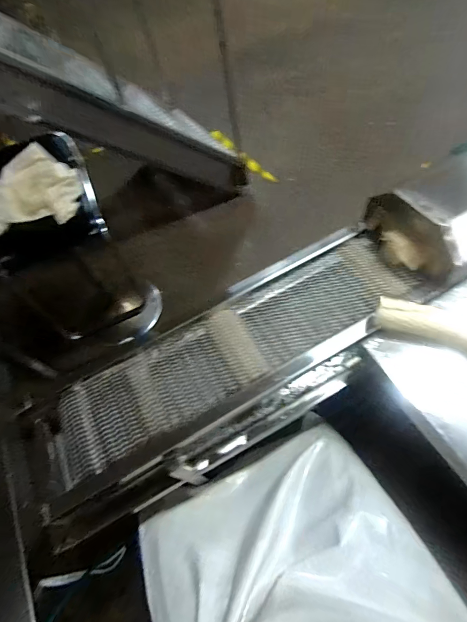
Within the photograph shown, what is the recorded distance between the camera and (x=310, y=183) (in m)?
2.17

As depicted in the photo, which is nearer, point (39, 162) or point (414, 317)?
point (414, 317)

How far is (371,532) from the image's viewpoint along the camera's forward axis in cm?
50.1

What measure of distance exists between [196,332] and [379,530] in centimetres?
41.7

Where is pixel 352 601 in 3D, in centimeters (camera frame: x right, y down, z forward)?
(14.8, 36.0, 42.6)

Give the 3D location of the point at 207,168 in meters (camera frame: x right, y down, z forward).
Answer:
(-0.140, -0.770, 1.852)

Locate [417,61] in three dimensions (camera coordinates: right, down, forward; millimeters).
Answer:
(1150, -1557, 2138)

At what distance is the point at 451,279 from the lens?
1.860 feet

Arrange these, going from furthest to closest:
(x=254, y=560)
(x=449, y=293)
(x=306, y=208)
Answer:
(x=306, y=208)
(x=449, y=293)
(x=254, y=560)

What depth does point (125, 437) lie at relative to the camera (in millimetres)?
548

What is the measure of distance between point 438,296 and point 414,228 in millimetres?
125

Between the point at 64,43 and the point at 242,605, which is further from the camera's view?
the point at 64,43

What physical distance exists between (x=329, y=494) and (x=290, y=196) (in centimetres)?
176.7

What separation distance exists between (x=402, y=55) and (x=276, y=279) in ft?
7.62

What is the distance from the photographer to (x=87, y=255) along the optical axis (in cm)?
130.7

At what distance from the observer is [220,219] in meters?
1.93

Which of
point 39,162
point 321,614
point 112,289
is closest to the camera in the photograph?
point 321,614

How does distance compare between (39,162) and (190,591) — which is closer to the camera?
(190,591)

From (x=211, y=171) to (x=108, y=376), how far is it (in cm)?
152.8

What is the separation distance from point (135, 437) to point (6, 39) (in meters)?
1.73

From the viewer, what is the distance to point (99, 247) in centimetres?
132.1

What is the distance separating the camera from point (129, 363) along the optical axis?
0.61 metres

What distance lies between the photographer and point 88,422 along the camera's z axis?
0.57m
